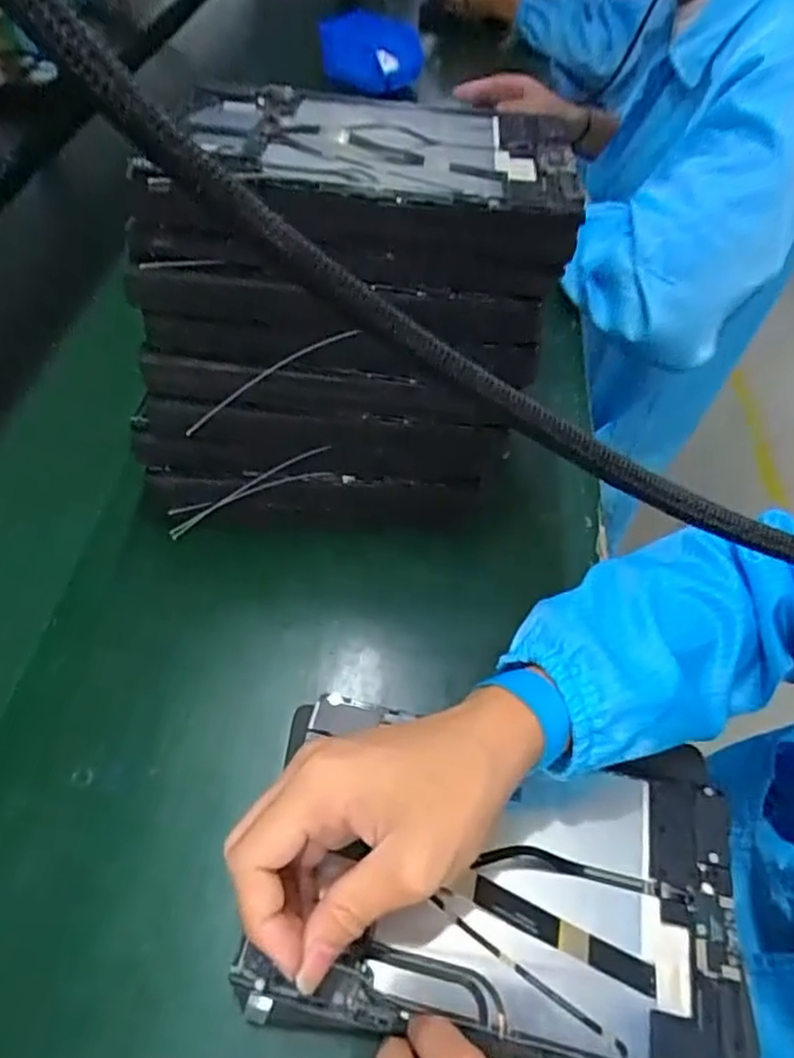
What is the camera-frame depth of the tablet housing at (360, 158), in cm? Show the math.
Edge pixels: (187, 127), (576, 172)
Real span across the line of sight ≈ 23.5 cm
Apparent span = √((576 − 187)² + (172 − 127)²) = 392 px
Focal length ≈ 660 px
Distance = focal length × real span / apparent span = 660 × 23.5 / 392 = 39.6 cm
